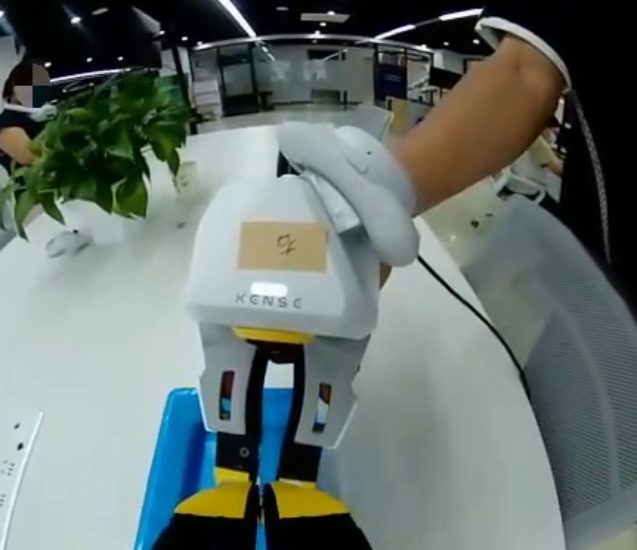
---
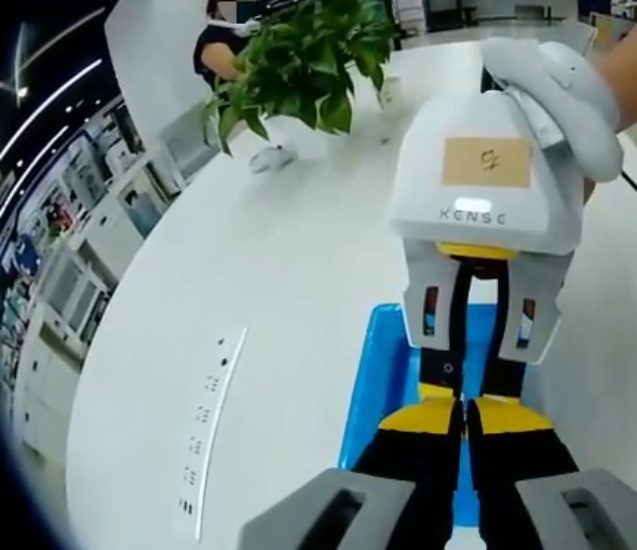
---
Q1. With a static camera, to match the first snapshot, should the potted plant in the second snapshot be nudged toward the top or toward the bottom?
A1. toward the bottom

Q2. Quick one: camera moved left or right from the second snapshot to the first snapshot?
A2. right

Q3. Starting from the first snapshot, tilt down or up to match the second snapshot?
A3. down

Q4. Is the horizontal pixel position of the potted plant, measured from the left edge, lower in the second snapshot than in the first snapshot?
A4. no

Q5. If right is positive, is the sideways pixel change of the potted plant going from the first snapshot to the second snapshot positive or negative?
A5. positive

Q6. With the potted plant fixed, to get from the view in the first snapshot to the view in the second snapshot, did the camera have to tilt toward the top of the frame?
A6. no

